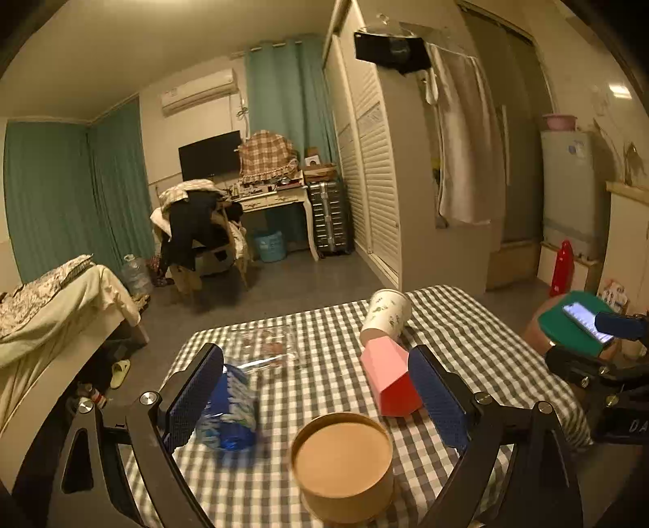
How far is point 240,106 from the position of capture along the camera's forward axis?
2131 millimetres

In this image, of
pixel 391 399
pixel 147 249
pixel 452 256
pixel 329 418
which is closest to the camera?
pixel 329 418

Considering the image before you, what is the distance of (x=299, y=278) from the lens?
2.054 meters

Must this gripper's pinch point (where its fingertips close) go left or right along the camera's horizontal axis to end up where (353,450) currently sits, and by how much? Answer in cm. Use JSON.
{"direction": "right", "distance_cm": 2.8}

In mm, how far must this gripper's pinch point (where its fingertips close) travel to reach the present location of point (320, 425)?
88

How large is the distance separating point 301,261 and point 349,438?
2259 millimetres

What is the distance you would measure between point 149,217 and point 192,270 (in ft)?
5.371

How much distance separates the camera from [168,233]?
55.48 inches

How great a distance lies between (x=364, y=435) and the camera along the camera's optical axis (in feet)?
0.510

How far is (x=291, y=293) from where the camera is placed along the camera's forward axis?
5.941ft

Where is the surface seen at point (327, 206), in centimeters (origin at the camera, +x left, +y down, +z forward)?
(-10.6, -64.3, 216.4)

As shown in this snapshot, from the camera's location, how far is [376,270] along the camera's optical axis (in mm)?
1821

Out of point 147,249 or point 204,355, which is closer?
point 204,355

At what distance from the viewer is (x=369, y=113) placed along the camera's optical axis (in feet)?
4.278

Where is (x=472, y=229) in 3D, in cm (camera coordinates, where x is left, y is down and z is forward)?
(-86.2, -26.9, 115.6)

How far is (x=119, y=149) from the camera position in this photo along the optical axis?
2154 mm

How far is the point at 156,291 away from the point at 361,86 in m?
2.638

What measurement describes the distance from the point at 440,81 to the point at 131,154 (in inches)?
129.95

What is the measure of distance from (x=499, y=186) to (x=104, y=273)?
2288mm

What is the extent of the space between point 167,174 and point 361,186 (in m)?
2.193

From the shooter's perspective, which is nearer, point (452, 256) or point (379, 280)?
point (452, 256)

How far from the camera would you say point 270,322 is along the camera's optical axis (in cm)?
47.7

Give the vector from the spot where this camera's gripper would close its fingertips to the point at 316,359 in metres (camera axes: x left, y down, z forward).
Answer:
(-0.002, 0.087, 0.232)

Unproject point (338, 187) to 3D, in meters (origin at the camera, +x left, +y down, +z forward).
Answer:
(-0.205, -0.809, 2.130)

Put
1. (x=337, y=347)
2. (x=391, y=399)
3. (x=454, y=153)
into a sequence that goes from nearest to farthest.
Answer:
(x=391, y=399) < (x=337, y=347) < (x=454, y=153)

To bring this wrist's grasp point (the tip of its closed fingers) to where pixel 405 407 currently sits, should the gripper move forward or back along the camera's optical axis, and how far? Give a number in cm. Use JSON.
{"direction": "forward", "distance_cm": 10.0}

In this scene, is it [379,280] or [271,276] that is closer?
[379,280]
